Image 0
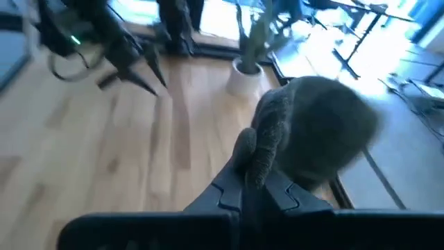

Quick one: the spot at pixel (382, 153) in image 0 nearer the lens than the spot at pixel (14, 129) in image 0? Nope
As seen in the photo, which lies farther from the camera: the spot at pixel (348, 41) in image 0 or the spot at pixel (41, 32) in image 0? The spot at pixel (348, 41) in image 0
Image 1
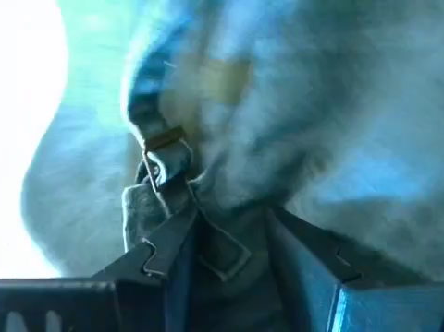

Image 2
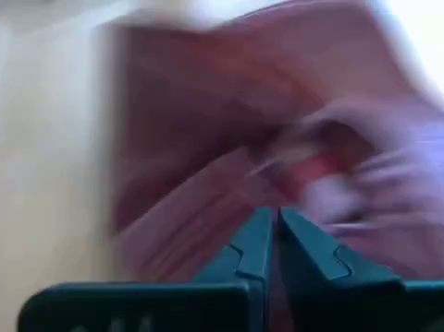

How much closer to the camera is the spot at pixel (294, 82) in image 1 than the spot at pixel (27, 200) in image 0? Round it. 25 cm
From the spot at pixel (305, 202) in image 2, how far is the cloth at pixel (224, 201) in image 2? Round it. 4 cm
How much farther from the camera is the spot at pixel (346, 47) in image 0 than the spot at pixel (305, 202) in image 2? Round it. 355 cm
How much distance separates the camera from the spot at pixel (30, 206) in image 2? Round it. 18 cm
